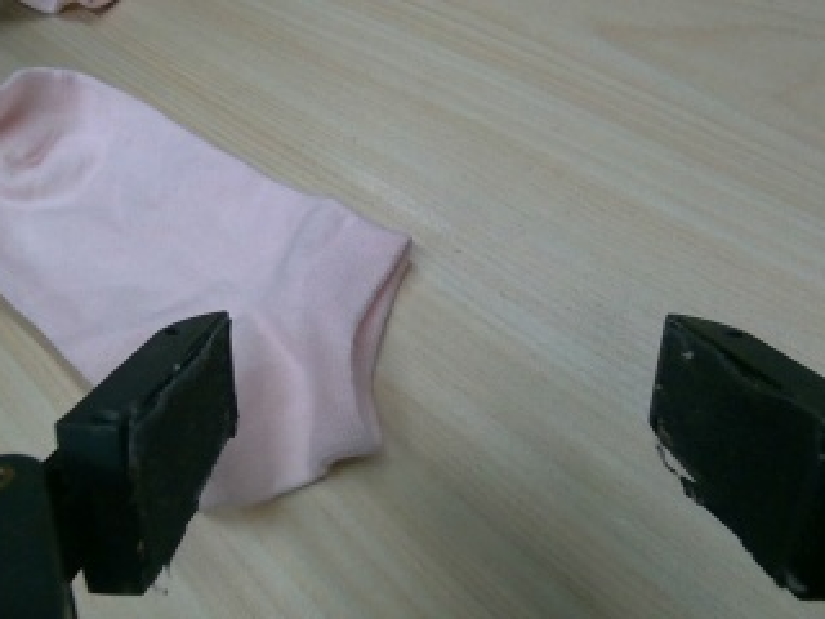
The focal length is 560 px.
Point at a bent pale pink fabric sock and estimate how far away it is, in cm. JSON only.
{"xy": [122, 228], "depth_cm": 18.0}
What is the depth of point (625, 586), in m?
0.118
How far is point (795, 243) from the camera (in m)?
0.142
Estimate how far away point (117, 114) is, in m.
0.196
